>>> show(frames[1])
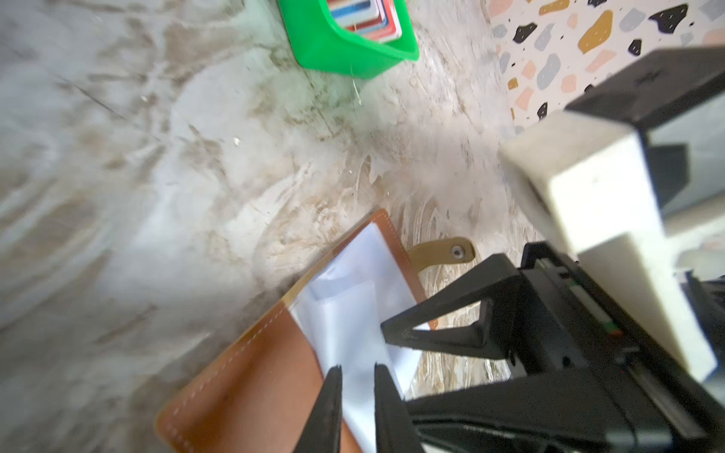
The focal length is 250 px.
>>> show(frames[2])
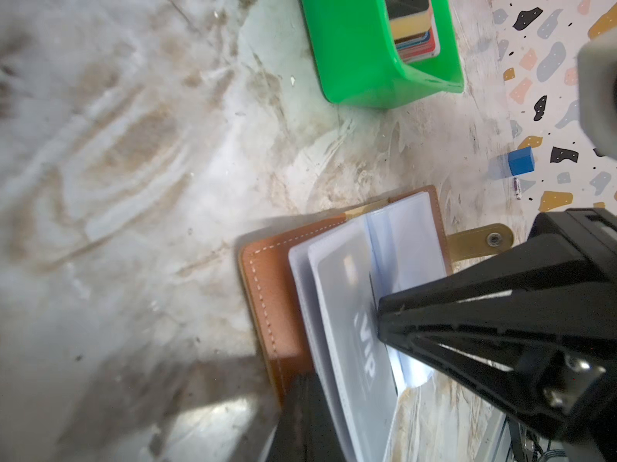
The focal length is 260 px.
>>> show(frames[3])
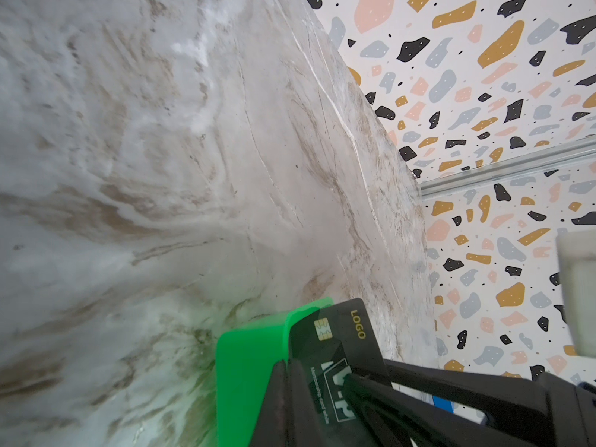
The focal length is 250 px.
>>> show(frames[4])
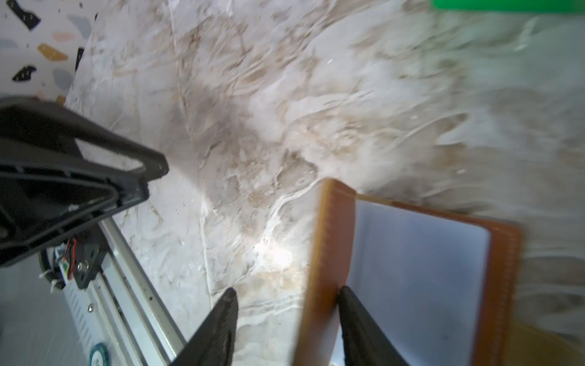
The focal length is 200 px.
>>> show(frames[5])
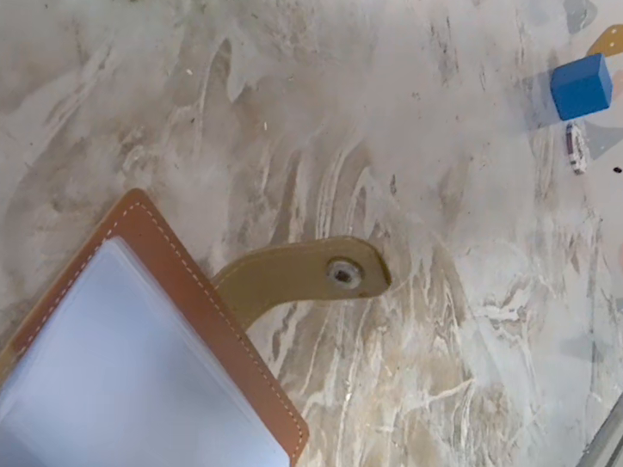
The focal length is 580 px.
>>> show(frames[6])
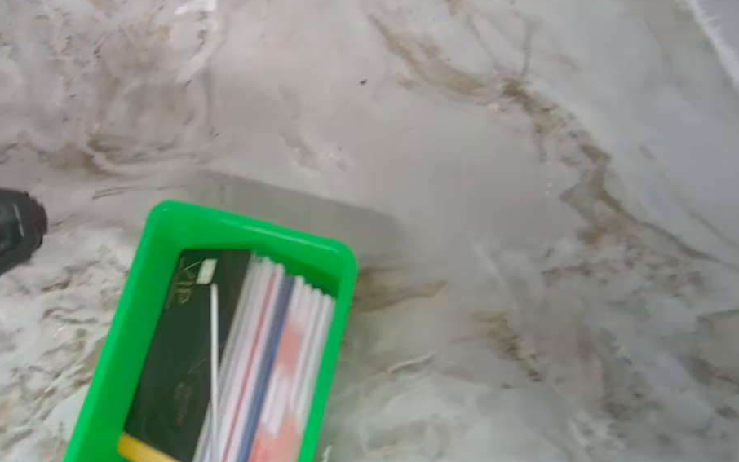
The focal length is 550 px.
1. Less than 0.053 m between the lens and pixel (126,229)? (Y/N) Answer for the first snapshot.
N.
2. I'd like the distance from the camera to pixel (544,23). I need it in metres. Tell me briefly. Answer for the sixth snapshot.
It's roughly 0.321 m from the lens.
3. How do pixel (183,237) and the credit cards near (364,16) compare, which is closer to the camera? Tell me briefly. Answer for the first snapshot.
Should be pixel (183,237).
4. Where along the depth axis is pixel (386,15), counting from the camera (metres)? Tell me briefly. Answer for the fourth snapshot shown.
I'd say 0.148 m.
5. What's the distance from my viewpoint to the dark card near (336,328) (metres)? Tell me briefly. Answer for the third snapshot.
0.143 m, roughly.
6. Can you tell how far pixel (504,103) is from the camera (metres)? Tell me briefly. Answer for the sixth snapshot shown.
0.304 m or so.
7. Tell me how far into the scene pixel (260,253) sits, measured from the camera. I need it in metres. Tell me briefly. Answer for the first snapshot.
Around 0.126 m.
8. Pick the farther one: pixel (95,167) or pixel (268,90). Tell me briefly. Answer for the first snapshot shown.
pixel (268,90)
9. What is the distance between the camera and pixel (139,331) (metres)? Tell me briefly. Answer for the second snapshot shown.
Looks like 0.068 m.
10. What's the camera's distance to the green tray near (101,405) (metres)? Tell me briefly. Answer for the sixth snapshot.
0.211 m or so.
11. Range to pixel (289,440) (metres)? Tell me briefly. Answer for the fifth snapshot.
Approximately 0.198 m.
